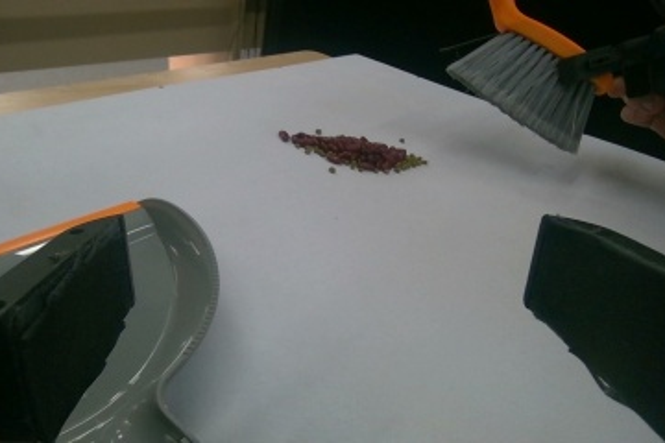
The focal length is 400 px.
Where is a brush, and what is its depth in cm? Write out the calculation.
Position in the image: (507, 71)
Opposite edges: (487, 42), (591, 110)
Size in pixels = sqrt((591 - 487)^2 + (110 - 42)^2) = 124 px
True size: about 11.3 cm
Depth = focal length * true size / size in pixels = 400 * 11.3 / 124 = 36.5 cm
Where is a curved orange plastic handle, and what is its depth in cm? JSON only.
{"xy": [512, 23], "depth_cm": 36.8}
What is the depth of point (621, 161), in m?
0.472
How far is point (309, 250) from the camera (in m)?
0.259
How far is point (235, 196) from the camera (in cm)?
29.8
